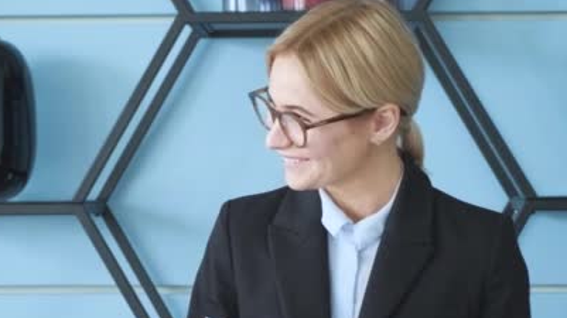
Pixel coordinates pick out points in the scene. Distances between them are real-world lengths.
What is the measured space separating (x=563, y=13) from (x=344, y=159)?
101 centimetres

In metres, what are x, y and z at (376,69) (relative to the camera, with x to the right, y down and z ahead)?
(0.12, -0.11, 1.55)

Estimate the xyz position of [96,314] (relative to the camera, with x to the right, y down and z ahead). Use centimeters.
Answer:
(-38, 32, 247)

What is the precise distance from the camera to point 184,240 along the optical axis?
97.2 inches

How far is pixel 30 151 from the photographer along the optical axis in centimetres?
234

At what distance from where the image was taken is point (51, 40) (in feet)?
8.09

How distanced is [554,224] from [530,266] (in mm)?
97

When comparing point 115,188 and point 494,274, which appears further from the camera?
point 115,188

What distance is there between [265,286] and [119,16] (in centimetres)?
100

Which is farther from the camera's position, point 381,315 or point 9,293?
point 9,293

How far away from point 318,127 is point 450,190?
94 centimetres

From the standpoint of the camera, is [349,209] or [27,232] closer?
[349,209]

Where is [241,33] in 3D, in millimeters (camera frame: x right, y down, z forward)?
(-85, -251, 2437)

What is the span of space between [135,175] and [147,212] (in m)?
0.08

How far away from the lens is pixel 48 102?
247cm

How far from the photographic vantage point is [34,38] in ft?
8.09

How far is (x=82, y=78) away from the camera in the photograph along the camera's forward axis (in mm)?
2469

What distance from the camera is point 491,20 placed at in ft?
8.02

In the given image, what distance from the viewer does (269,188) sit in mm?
2472

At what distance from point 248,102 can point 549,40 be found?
611 mm

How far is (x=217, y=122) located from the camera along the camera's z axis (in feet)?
8.07
